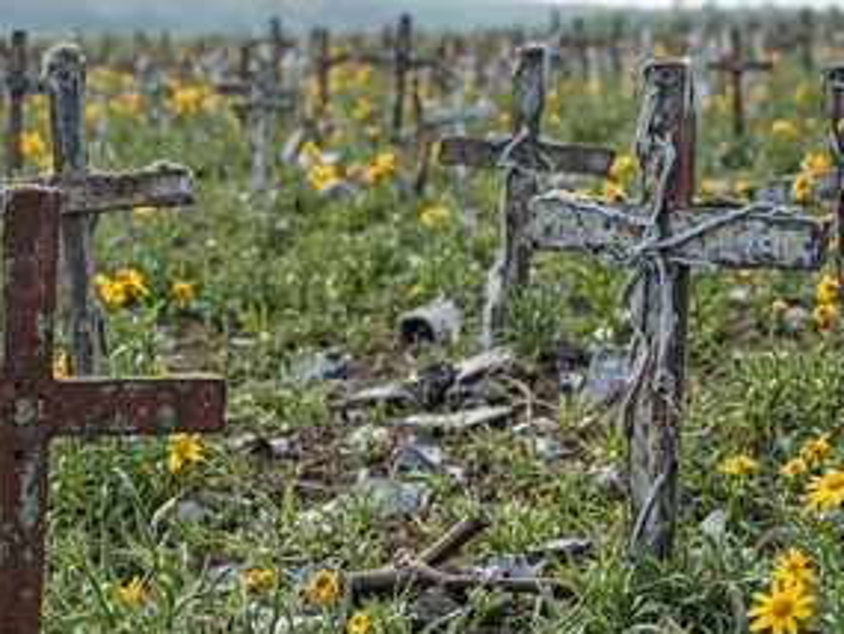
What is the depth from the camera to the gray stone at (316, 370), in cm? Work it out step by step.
Edges: (289, 371), (351, 363)
True size parallel to the image plane: about 30.4 cm
Size in pixels = sqrt((351 - 289)^2 + (371 - 363)^2) = 63 px
Focal length: about 1720 px
Distance from the camera = focal length * true size / size in pixels = 1720 * 30.4 / 63 = 830.0 cm
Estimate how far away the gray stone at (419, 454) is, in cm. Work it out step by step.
Edges: (390, 456), (442, 455)
True size parallel to the image plane: about 20.7 cm
Size in pixels = sqrt((442 - 390)^2 + (456 - 455)^2) = 52 px
Distance from the camera = focal length * true size / size in pixels = 1720 * 20.7 / 52 = 684.7 cm
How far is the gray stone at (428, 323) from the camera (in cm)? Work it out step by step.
Edges: (394, 328), (462, 313)
True size parallel to the image plane: about 35.6 cm
Size in pixels = sqrt((462 - 394)^2 + (328 - 313)^2) = 70 px
Distance from the camera = focal length * true size / size in pixels = 1720 * 35.6 / 70 = 874.7 cm
